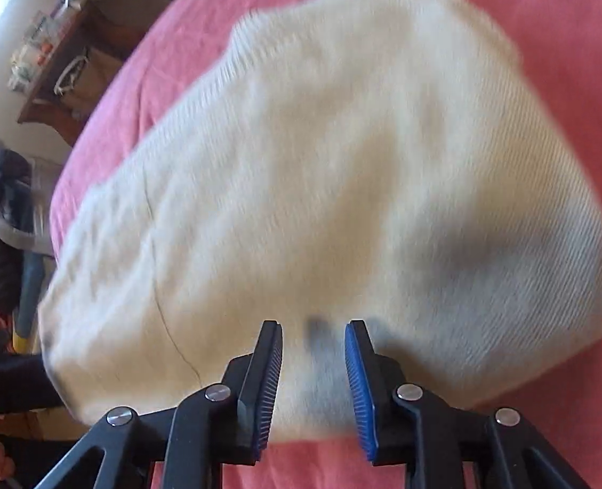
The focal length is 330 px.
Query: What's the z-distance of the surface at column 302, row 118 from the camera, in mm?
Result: 177
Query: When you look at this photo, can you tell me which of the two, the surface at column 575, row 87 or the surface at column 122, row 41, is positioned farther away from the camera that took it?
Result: surface at column 122, row 41
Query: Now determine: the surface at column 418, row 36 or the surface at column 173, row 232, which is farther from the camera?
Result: surface at column 173, row 232
